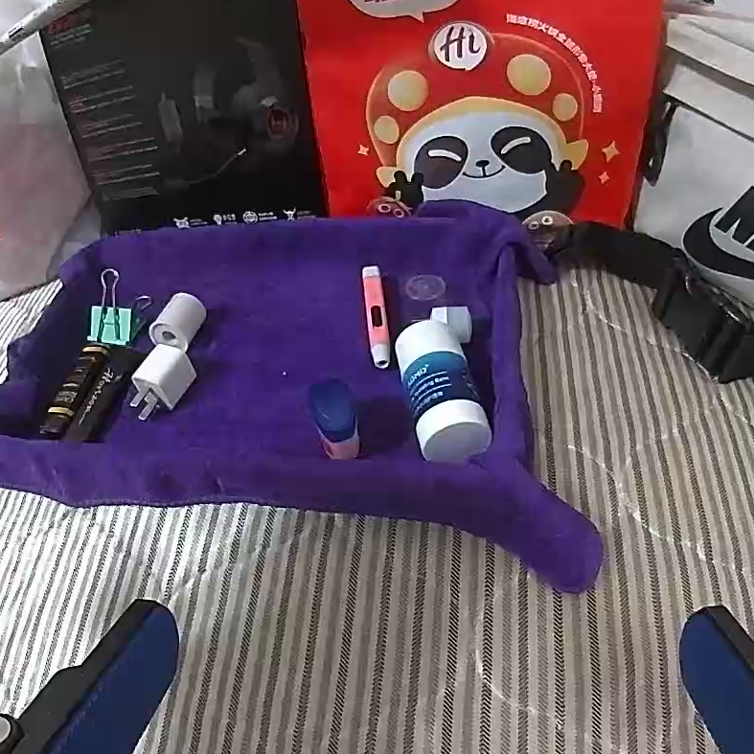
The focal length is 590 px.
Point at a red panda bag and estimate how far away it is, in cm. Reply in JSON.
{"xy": [479, 17], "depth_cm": 29.9}
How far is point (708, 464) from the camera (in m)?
0.303
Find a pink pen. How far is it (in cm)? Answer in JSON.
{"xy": [378, 333], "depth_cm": 34.6}
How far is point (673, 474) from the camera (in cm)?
30.0
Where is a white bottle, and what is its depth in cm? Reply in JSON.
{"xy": [453, 428], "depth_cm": 27.9}
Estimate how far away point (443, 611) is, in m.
0.262
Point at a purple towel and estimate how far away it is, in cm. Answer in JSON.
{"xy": [277, 285], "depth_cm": 40.2}
